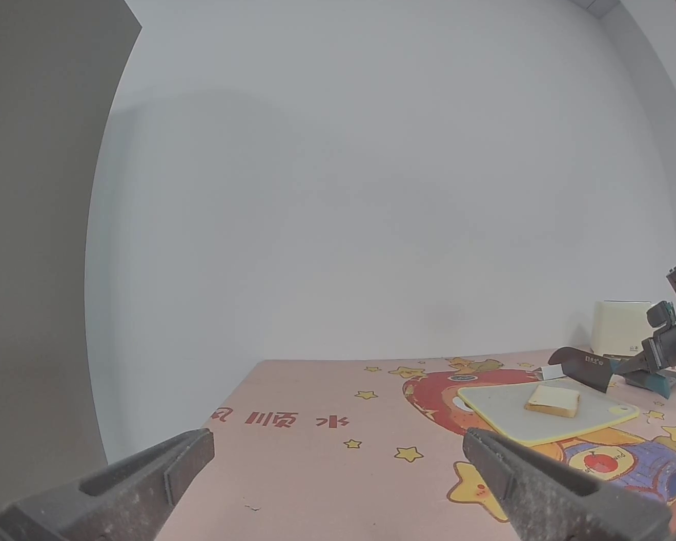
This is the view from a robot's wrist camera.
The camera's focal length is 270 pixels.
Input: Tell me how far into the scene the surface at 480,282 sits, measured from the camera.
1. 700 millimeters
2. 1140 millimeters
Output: 1. 700 millimeters
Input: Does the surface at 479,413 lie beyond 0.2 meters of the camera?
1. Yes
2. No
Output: 1. Yes
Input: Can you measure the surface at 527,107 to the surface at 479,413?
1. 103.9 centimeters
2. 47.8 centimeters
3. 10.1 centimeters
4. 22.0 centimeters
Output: 1. 103.9 centimeters
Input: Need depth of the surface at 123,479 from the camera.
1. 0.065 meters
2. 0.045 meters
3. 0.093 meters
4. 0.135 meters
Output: 2. 0.045 meters
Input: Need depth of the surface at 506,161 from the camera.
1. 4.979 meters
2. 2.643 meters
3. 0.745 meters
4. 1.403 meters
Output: 3. 0.745 meters
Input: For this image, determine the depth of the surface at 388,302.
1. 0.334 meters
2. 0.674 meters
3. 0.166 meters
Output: 2. 0.674 meters
